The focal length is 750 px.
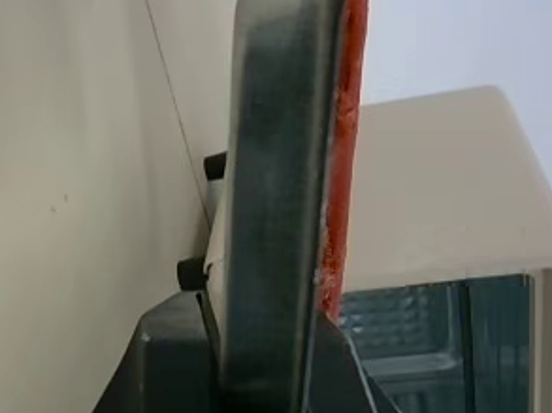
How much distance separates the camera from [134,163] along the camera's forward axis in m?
0.295

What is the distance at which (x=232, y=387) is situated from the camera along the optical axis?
64 millimetres

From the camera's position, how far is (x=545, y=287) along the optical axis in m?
0.320

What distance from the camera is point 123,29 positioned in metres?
0.302

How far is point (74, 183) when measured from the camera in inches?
9.23

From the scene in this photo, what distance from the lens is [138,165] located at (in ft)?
0.984
